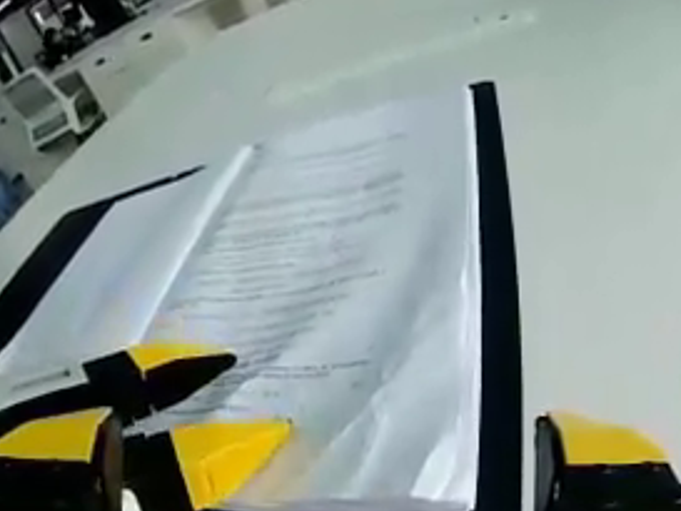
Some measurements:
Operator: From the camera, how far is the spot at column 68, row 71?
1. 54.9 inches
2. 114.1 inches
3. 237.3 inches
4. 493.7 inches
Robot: 2
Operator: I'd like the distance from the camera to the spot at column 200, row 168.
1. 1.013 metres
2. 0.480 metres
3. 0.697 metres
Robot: 2
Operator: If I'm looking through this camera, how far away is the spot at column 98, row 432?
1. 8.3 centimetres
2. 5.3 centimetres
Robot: 1
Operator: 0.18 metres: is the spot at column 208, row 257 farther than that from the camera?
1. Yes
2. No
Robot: 1
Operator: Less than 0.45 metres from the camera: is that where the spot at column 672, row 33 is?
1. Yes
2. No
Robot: 1
